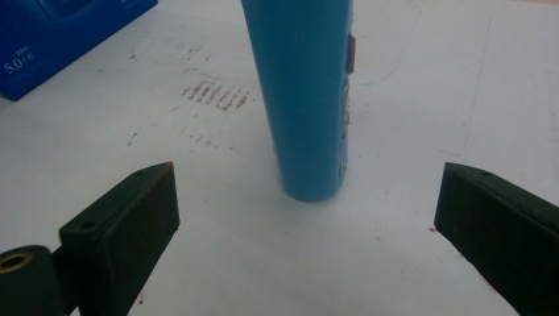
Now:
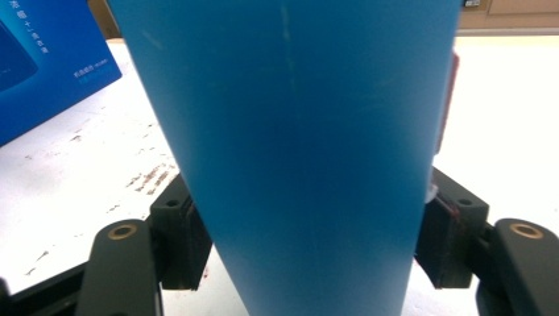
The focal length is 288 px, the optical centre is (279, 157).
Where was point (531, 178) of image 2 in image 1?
[441, 140]
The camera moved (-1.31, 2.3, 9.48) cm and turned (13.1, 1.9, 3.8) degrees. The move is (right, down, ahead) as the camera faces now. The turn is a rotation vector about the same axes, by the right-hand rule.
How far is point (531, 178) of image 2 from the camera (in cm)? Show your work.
Match in image 1: (441, 140)
Lens distortion: small
Corrected for the turn = (441, 140) rotated by (-13.1, -1.9, -3.8) degrees = (431, 196)
Disparity in x = 431 - 531 = -100 px
Pixels from centre = 431 - 279 = 152 px
Depth = (focal length * move right - pixels from centre * move ahead) / disparity = (288 * (-1.31) - 152 * 9.48) / (-100) = (-377.28 - 1440.96) / (-100) = -1818.24 / (-100) = 18.2 cm
